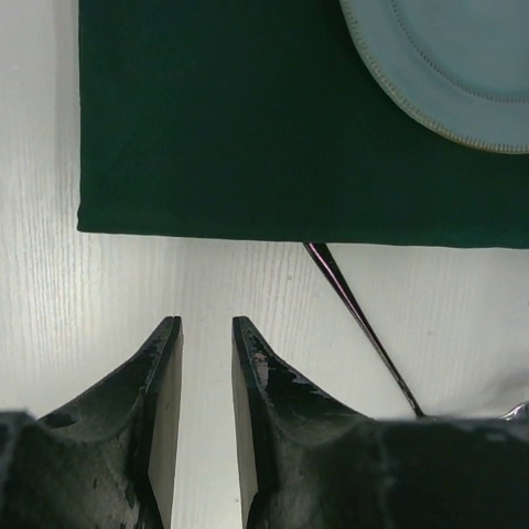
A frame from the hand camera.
Which way, right or left, must a person slide the pale plate at 518,74 in this image to put it in line with the gripper?
Answer:
left
Is the pale plate at 518,74 positioned on the right or on the left of the thin metal utensil at 316,248, as seen in the image?
Answer:
right
Going by the photo, to move the pale plate at 518,74 to where the green cloth at 251,142 is, would you go right or left?
Answer:
left
The green cloth at 251,142 is the goal: which vertical direction on screen gets the thin metal utensil at 316,248 there?
Answer:
up
Which direction on screen, down or up, brings the pale plate at 518,74 to the thin metal utensil at 316,248?
Answer:
down
